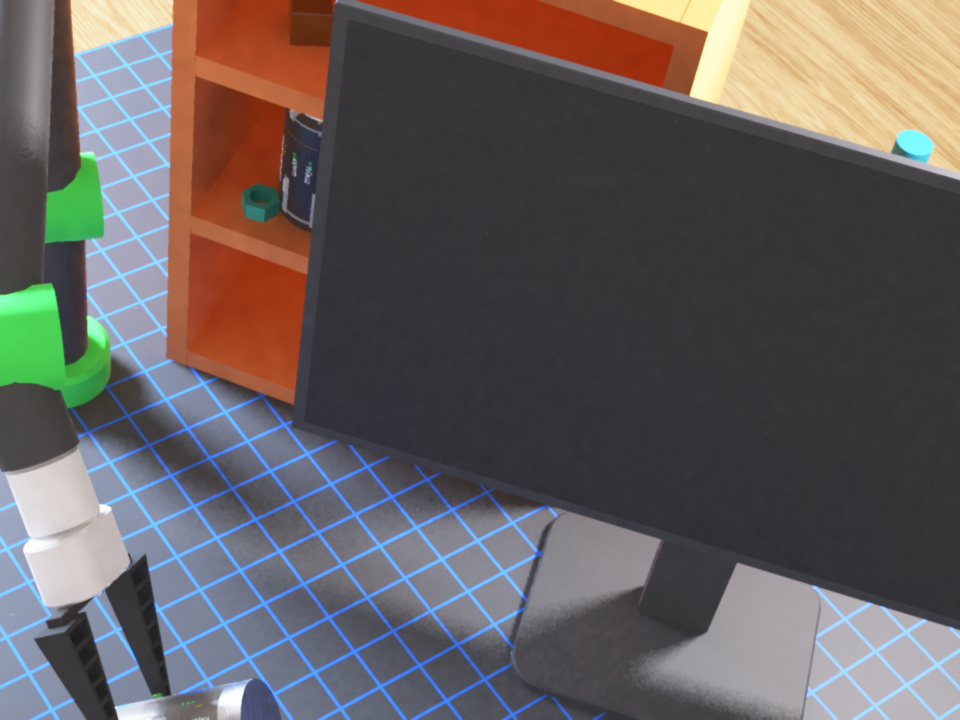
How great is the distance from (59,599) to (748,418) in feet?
1.48

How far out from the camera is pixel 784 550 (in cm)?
124.7

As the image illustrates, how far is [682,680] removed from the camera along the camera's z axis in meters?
1.32

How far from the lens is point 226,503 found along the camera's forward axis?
4.531ft

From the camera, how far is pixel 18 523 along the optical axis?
1.34 meters

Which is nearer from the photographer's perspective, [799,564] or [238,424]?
[799,564]

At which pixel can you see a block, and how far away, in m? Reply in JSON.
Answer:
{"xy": [310, 22], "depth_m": 1.236}

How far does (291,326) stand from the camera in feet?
4.88

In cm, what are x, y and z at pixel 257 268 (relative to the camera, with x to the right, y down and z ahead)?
(-19.1, -7.8, 152.7)

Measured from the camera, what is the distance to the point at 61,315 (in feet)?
4.46

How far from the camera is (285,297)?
1509 mm

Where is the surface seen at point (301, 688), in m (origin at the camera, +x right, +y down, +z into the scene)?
(-0.128, 0.236, 1.283)

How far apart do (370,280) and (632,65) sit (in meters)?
0.27

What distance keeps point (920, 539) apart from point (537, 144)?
1.291 ft

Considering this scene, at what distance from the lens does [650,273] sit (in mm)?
1095

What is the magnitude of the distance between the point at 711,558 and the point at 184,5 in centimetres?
53.7

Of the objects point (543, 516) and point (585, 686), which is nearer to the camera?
point (585, 686)

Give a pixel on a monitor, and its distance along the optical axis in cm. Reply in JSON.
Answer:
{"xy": [641, 355], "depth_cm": 114.7}

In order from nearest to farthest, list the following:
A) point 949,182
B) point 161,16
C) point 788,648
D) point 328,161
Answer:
point 949,182
point 328,161
point 788,648
point 161,16
